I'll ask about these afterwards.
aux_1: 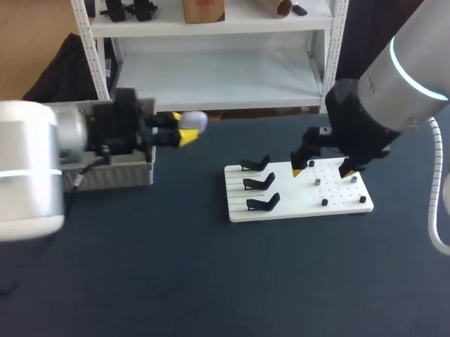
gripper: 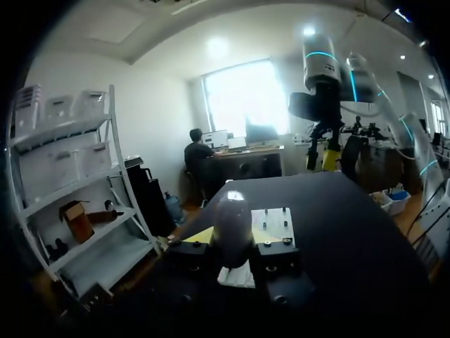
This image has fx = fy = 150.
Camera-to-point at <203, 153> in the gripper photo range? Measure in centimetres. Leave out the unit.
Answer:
219
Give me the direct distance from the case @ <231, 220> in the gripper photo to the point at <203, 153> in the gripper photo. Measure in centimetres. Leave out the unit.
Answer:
216
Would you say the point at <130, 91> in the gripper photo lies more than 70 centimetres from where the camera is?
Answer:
Yes
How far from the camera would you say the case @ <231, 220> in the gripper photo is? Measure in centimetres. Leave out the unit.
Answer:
9
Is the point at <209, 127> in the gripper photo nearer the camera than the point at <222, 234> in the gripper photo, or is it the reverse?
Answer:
point at <222, 234> in the gripper photo
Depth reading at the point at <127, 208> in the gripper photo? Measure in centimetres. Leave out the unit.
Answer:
114
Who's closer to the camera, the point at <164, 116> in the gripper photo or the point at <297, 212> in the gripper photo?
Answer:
point at <297, 212> in the gripper photo
